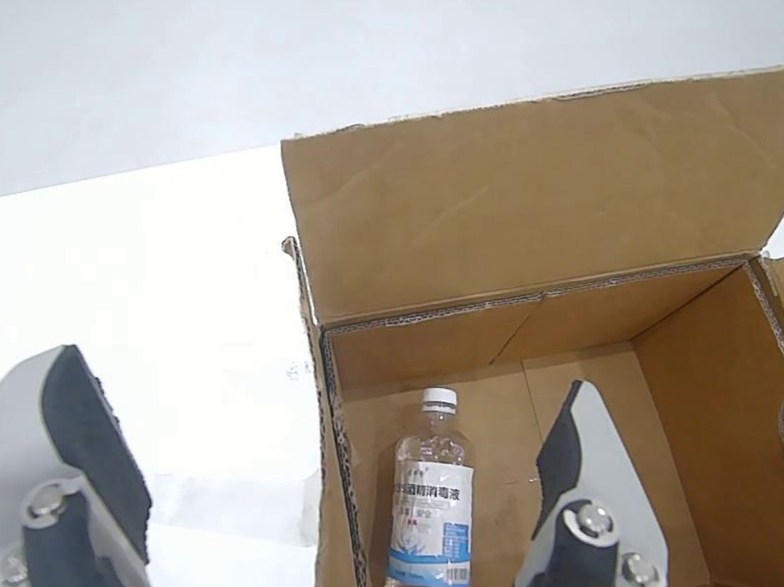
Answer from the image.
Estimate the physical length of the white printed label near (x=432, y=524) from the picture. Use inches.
around 3.6 inches
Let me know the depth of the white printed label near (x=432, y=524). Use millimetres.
around 354 millimetres
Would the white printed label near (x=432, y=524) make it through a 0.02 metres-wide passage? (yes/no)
no
